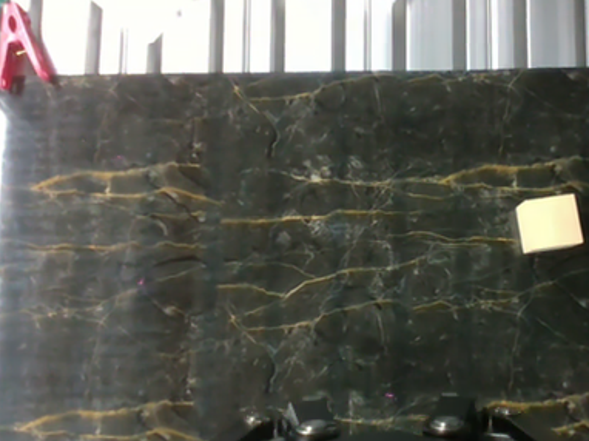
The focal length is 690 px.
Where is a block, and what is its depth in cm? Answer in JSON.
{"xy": [548, 222], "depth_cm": 41.7}
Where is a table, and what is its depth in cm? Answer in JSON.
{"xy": [281, 299], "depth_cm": 43.3}
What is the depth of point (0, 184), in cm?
44.3
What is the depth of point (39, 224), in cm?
44.0
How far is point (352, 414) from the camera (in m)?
0.424
